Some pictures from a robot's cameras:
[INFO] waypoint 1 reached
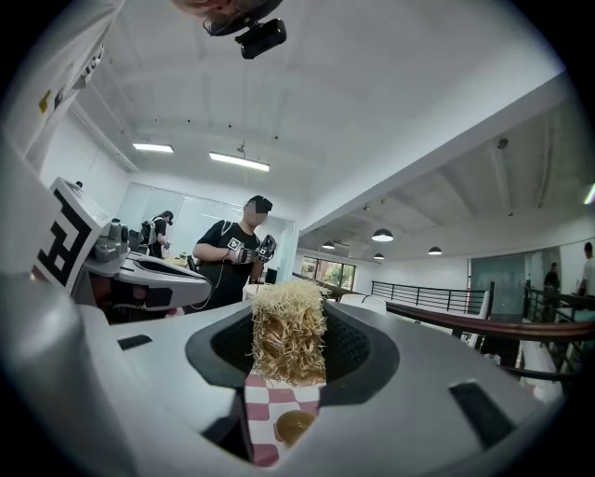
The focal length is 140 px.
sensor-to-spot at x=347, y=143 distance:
2.2 m
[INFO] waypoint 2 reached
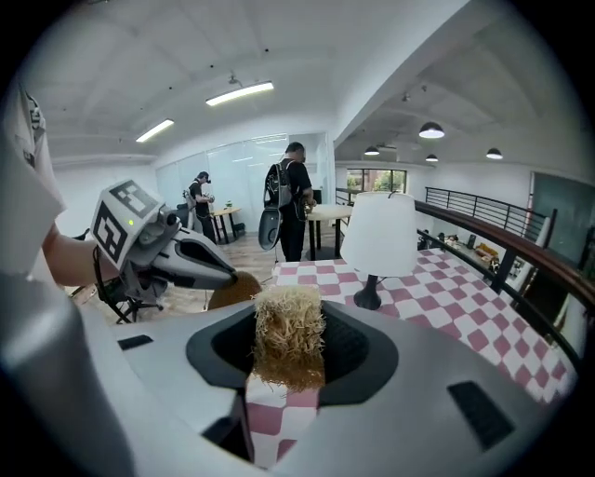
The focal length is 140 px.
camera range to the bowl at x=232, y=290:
0.2 m
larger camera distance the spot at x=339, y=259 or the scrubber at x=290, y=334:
the spot at x=339, y=259
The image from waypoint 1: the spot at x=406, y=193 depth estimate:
3.1 m
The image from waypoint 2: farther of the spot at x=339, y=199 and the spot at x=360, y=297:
the spot at x=339, y=199
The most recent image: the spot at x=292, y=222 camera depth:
1.5 m
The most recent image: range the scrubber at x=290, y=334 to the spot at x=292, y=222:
1.4 m
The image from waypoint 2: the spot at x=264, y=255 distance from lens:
2.5 m
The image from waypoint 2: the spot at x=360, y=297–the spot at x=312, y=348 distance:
0.5 m
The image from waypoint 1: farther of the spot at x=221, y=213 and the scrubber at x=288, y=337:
the spot at x=221, y=213
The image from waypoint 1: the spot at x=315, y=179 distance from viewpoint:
3.6 m
